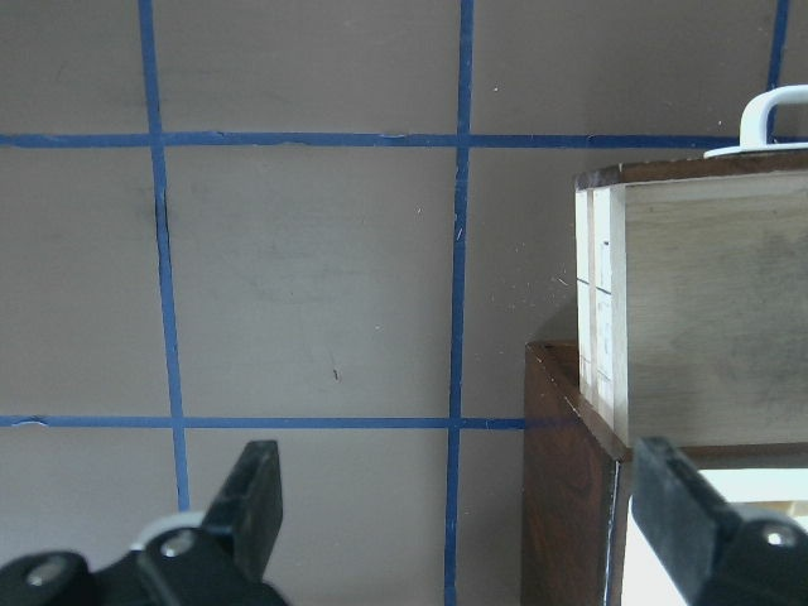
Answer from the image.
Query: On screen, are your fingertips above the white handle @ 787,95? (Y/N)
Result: N
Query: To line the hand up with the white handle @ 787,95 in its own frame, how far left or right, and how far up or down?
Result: right by 181 mm, up by 113 mm
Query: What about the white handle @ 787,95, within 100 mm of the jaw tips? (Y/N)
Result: N
